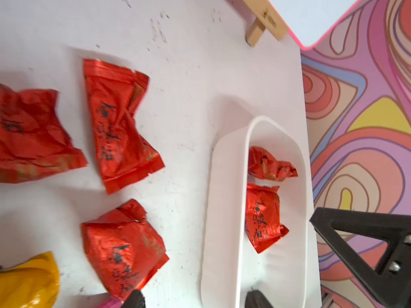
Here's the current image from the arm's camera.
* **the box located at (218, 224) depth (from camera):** 9.9 inches.
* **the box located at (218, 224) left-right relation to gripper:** Right.
